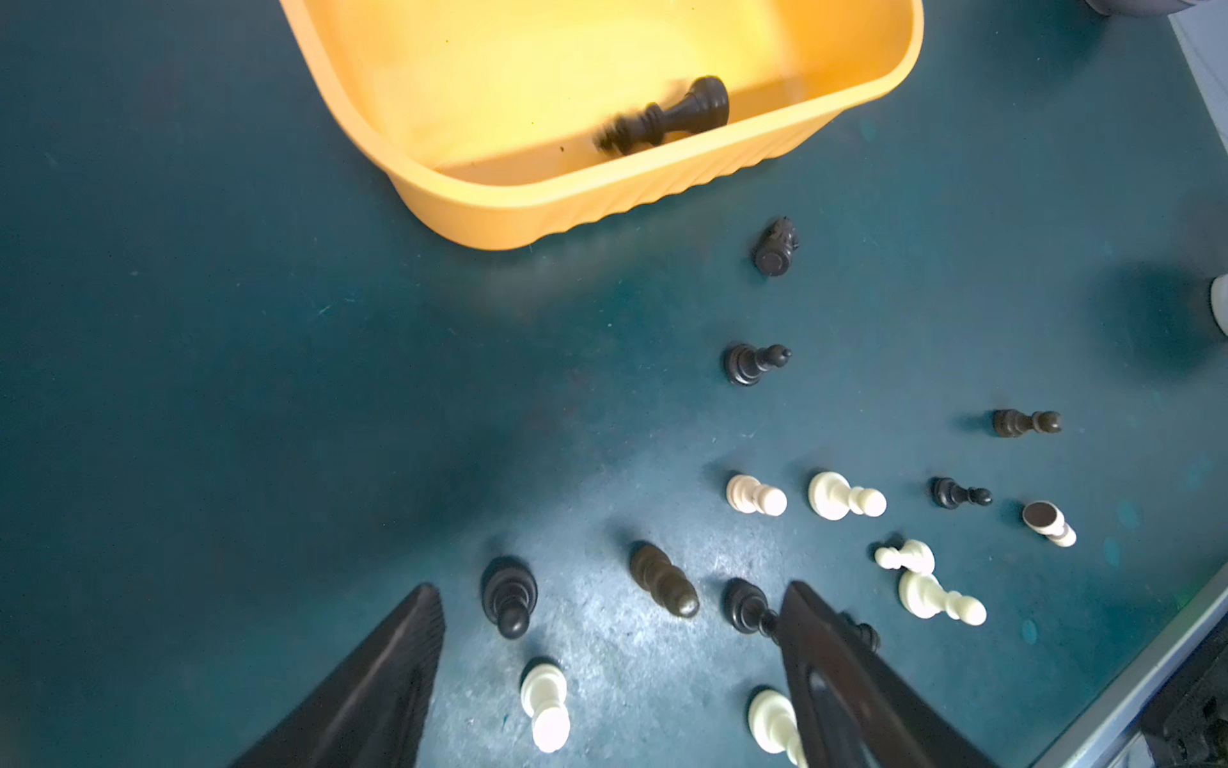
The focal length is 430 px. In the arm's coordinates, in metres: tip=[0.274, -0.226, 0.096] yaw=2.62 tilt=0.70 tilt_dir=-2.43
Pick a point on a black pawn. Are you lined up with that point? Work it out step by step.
Black pawn: at (509, 585)
Spot straight below the gripper: (552, 545)
Error right in the picture ≈ -0.017 m
Error up in the picture ≈ -0.011 m
Picture right, in the arm's axes = (cos(yaw), sin(yaw)) = (cos(2.62), sin(2.62)) = (-0.867, 0.498)
Picture up, in the arm's axes = (-sin(yaw), cos(yaw)) = (-0.498, -0.867)
Move = error right × picture right + error up × picture up = -0.017 × (-0.867, 0.498) + (-0.011) × (-0.498, -0.867) = (0.020, 0.001) m
New position = tip + move = (0.274, -0.226) + (0.020, 0.001) = (0.294, -0.225) m
Distance to move = √(0.020² + 0.001²) = 0.02002 m
Lined up (within 0.02 m)? 0.02002 ≥ 0.02, so no
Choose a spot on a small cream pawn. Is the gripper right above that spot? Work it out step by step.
Small cream pawn: at (752, 497)
Spot straight below the gripper: (552, 545)
Error right in the picture ≈ 0.084 m
Error up in the picture ≈ 0.017 m
Picture right, in the arm's axes = (cos(yaw), sin(yaw)) = (cos(2.62), sin(2.62)) = (-0.867, 0.498)
Picture up, in the arm's axes = (-sin(yaw), cos(yaw)) = (-0.498, -0.867)
Move = error right × picture right + error up × picture up = 0.084 × (-0.867, 0.498) + 0.017 × (-0.498, -0.867) = (-0.081, 0.027) m
New position = tip + move = (0.274, -0.226) + (-0.081, 0.027) = (0.193, -0.199) m
Distance to move = √((-0.081)² + 0.027²) = 0.085 m
Lined up (within 0.02 m)? 0.085 ≥ 0.02, so no
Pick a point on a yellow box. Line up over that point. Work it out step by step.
Yellow box: at (471, 91)
Spot straight below the gripper: (552, 545)
Error right in the picture ≈ -0.041 m
Error up in the picture ≈ 0.182 m
Picture right, in the arm's axes = (cos(yaw), sin(yaw)) = (cos(2.62), sin(2.62)) = (-0.867, 0.498)
Picture up, in the arm's axes = (-sin(yaw), cos(yaw)) = (-0.498, -0.867)
Move = error right × picture right + error up × picture up = -0.041 × (-0.867, 0.498) + 0.182 × (-0.498, -0.867) = (-0.055, -0.178) m
New position = tip + move = (0.274, -0.226) + (-0.055, -0.178) = (0.219, -0.404) m
Distance to move = √((-0.055)² + (-0.178)²) = 0.186 m
Already lined up (within 0.02 m)? 0.186 ≥ 0.02, so no
